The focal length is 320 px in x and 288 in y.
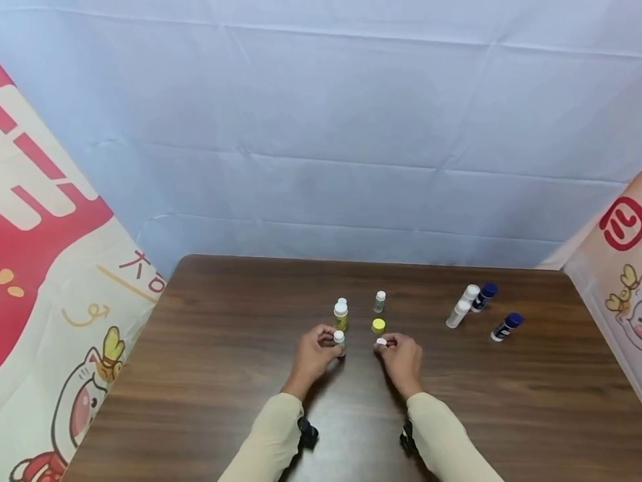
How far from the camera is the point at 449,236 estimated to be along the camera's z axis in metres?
0.724

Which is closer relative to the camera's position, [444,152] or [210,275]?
[444,152]

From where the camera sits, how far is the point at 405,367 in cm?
53.1

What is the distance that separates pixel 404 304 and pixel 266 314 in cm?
33.3

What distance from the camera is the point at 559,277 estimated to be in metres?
0.801

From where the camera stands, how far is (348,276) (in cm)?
88.0

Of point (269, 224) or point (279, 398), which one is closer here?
point (279, 398)

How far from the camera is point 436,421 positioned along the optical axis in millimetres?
450

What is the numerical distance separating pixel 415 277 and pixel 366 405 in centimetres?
38.4

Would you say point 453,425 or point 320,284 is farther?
point 320,284

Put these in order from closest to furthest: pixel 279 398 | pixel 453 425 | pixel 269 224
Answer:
pixel 453 425 → pixel 279 398 → pixel 269 224

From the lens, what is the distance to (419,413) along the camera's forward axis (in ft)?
1.543

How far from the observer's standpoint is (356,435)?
55.7 cm

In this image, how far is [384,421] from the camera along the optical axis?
568 millimetres

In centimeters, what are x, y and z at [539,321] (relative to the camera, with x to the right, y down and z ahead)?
(50.1, 20.4, 70.3)

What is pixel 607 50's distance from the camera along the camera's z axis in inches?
15.22

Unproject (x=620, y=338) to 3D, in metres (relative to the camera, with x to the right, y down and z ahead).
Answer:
(0.603, 0.218, 0.607)

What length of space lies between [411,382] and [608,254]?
0.518m

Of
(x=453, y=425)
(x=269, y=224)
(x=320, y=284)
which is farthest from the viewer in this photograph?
(x=320, y=284)

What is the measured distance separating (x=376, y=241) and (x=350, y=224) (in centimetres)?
9.5

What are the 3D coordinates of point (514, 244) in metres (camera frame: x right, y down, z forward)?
(0.456, 0.009, 0.724)

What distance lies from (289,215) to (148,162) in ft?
0.961

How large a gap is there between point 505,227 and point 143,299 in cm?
84.0
